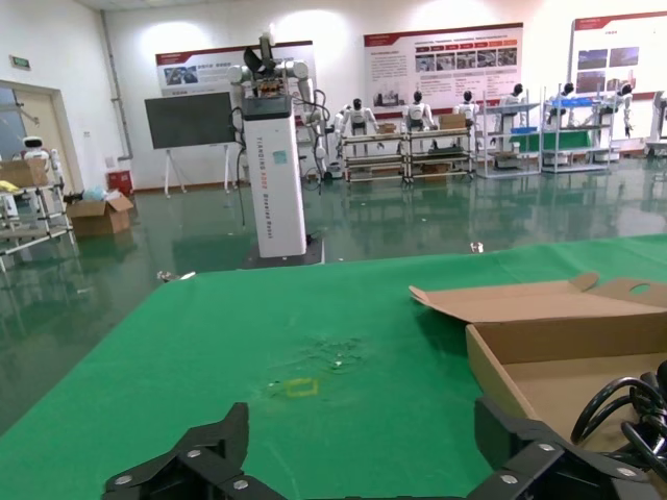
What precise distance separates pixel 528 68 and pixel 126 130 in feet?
21.36

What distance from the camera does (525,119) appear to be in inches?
233.66

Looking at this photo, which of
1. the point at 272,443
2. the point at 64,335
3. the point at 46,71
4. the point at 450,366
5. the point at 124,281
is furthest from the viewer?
the point at 46,71

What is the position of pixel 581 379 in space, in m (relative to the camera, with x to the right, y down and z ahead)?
(0.286, 0.151, 0.463)

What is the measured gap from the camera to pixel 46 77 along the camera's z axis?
5417mm

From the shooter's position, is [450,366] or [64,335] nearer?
[450,366]

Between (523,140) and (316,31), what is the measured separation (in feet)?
11.45

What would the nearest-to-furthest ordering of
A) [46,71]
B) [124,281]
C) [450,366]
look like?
[450,366]
[124,281]
[46,71]

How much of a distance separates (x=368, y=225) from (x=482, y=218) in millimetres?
1094

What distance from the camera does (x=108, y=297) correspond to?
3002mm

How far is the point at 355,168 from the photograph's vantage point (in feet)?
19.54

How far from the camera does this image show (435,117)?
644.7 centimetres

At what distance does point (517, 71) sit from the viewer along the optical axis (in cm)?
629.2

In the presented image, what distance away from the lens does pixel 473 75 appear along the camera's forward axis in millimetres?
6335

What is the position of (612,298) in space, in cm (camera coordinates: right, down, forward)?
(42.4, 7.6, 60.9)

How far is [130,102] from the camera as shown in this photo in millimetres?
6597

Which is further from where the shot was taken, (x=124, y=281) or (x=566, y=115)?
(x=566, y=115)

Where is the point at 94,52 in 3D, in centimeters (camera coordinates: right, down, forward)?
(-361.9, -299.3, 619.1)

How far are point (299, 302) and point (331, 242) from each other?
2.85 meters

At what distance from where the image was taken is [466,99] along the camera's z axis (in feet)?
20.79

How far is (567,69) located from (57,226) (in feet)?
24.39

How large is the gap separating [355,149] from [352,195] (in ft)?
3.40
